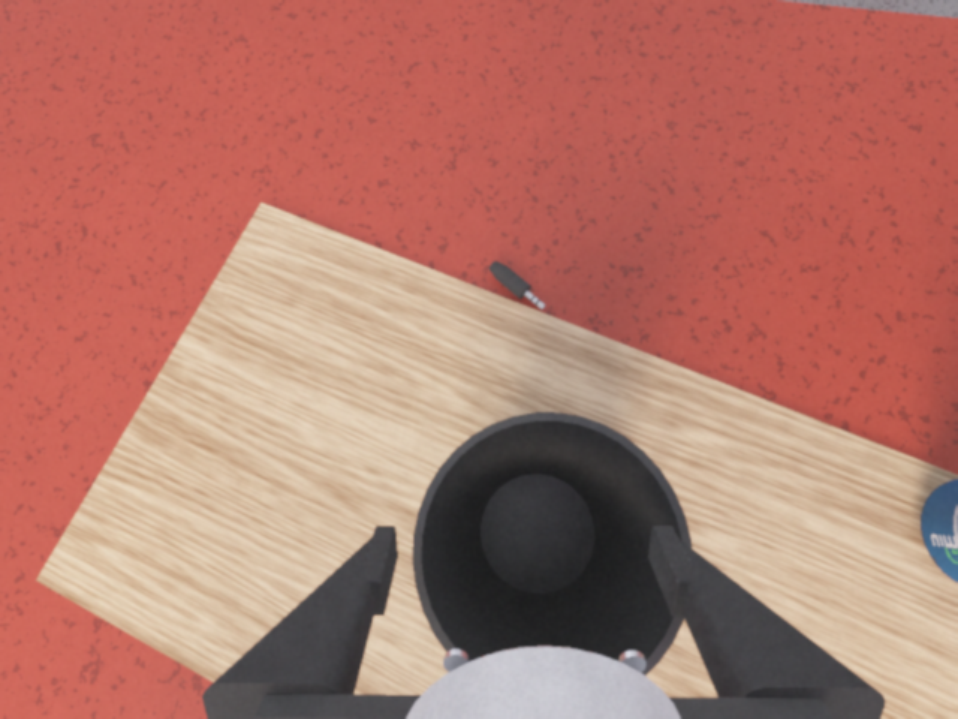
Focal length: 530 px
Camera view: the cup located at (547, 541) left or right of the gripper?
right
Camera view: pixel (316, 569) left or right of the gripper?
left
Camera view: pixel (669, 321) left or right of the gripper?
right
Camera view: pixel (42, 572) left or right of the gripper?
left
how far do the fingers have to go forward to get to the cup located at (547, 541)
3.1 in
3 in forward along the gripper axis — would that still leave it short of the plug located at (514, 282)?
yep
